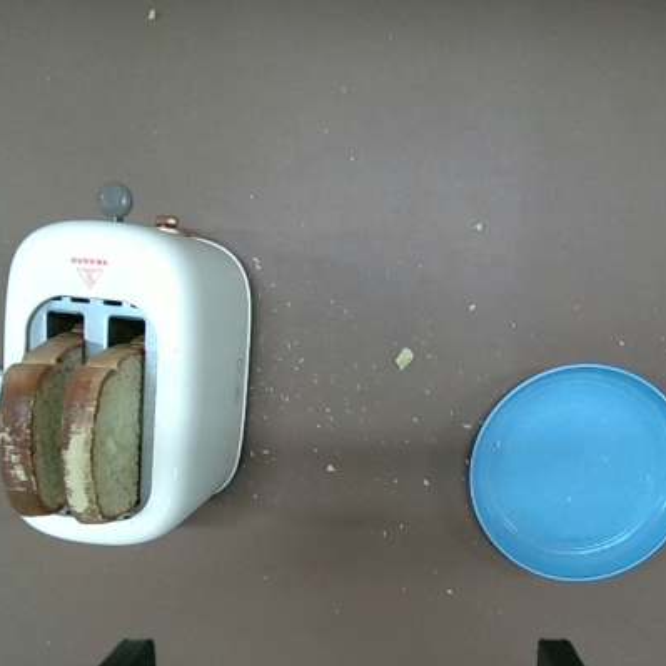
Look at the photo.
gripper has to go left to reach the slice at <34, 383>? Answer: Yes.
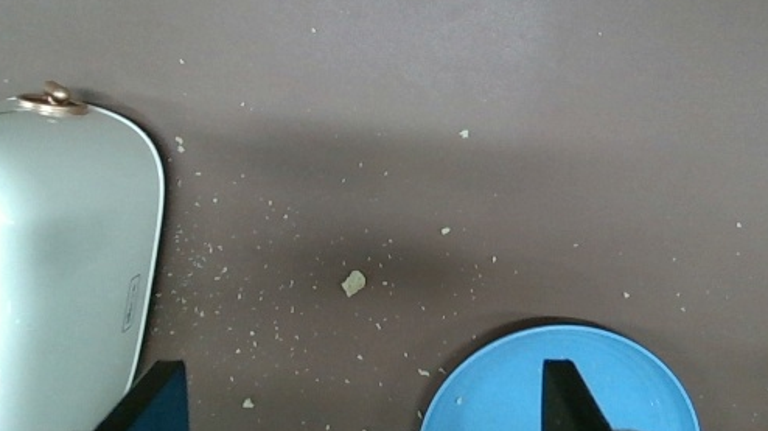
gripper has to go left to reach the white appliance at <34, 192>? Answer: Yes.
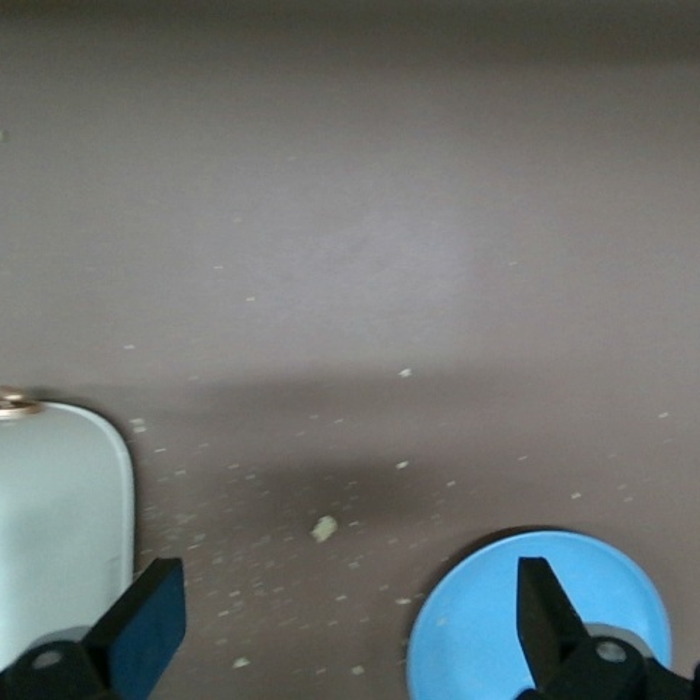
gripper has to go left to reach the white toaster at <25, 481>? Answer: Yes.
